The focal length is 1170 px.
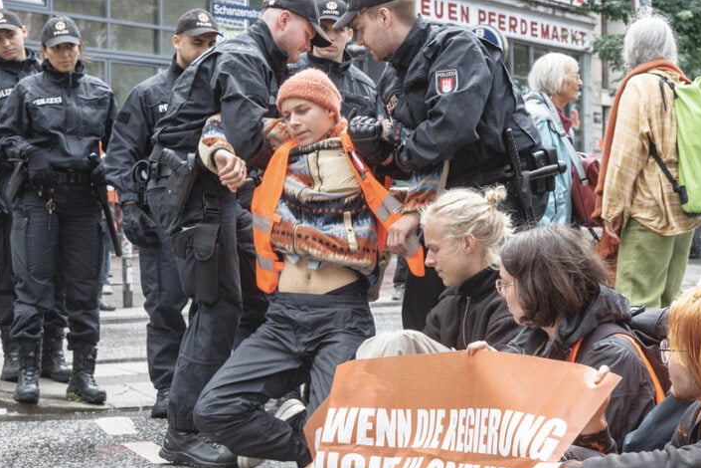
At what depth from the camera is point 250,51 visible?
17.0 ft

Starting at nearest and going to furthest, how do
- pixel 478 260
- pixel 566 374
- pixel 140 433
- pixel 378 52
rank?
pixel 566 374 → pixel 478 260 → pixel 378 52 → pixel 140 433

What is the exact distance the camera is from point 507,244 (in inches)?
135

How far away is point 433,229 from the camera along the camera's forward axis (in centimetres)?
408

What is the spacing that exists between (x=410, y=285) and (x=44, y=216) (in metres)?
2.63

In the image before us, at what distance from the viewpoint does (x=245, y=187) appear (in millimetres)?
5853

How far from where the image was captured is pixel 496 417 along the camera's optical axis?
3.18m

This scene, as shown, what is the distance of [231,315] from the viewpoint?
5239 mm

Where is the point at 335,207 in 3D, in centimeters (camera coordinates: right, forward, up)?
(-6, 454, 10)

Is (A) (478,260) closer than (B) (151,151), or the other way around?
(A) (478,260)

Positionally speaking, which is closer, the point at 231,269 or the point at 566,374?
the point at 566,374

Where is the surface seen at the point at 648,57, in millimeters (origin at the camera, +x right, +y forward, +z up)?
(1486, 5856, 879)

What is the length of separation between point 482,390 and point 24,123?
4.37m

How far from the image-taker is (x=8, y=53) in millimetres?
7428

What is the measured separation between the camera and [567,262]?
11.0 feet

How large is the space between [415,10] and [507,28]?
75.4ft

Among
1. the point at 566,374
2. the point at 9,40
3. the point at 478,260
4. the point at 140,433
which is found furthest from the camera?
the point at 9,40

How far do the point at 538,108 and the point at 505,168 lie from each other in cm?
164

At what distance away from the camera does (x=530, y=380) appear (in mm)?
3123

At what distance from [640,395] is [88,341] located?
4.05m

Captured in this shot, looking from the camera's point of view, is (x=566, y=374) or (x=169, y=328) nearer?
(x=566, y=374)

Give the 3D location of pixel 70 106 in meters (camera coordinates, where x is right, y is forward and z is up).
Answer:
(-1.65, 6.83, 0.75)

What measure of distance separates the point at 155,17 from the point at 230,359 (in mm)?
14722
